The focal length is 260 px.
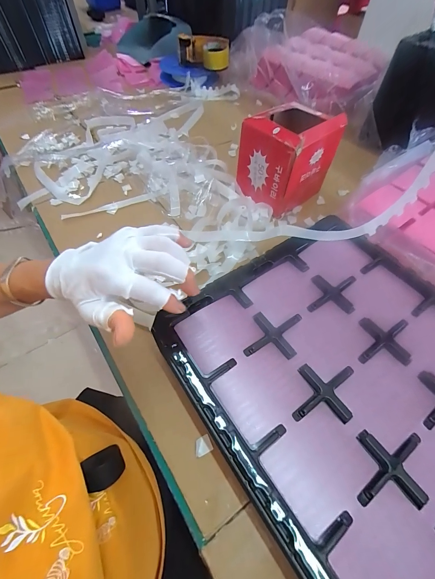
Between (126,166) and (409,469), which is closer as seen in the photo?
(409,469)

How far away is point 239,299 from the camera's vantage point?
1.133 ft

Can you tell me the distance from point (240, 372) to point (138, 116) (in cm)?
80.0

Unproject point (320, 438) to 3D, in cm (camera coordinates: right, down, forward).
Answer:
(10.2, 14.8, 26.0)

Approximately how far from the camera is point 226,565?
257mm

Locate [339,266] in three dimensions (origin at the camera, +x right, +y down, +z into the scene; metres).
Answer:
(0.176, -0.033, 0.379)

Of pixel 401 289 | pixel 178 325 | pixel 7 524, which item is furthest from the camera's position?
pixel 401 289

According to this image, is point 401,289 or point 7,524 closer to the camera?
point 7,524

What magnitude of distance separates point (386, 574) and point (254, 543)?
0.379ft

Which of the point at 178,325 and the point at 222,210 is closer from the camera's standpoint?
the point at 178,325

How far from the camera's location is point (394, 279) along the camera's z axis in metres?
0.366

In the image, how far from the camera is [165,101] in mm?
803

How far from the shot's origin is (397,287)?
360 millimetres

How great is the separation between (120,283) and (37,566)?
201 millimetres

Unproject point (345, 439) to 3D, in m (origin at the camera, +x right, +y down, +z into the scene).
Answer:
(0.126, 0.148, 0.260)

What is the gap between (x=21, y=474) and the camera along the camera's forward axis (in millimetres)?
201

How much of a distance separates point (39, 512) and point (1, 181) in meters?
0.753

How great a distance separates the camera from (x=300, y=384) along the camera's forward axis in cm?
28.9

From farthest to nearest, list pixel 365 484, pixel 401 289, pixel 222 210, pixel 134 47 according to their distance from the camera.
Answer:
1. pixel 134 47
2. pixel 222 210
3. pixel 401 289
4. pixel 365 484

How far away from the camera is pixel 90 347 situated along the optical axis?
1.133 metres

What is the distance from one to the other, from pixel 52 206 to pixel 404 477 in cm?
69.1

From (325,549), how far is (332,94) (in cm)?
96.9

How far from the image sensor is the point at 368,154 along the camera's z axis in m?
0.698
